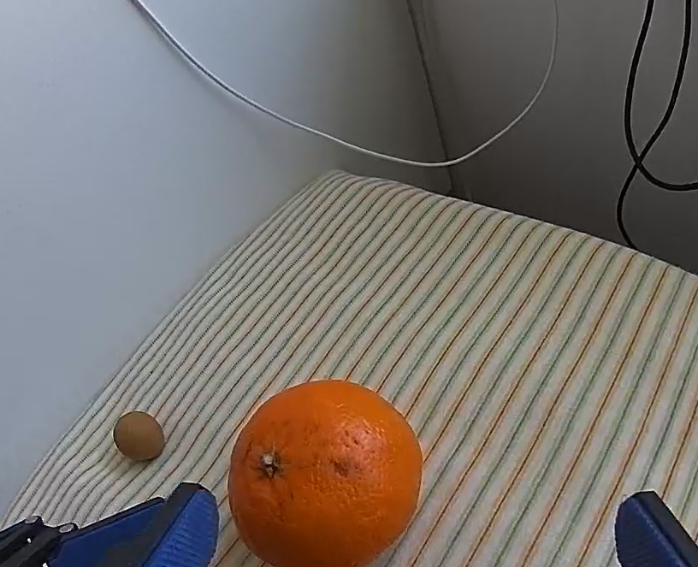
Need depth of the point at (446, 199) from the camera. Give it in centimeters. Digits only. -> 31.2
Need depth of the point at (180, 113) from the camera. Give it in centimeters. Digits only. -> 29.3
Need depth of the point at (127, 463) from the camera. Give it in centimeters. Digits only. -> 25.1
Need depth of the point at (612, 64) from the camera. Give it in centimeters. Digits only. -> 30.0
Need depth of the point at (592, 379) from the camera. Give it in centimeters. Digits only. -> 20.0
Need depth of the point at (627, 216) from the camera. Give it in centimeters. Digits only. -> 36.1
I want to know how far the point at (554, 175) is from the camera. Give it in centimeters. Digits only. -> 40.2
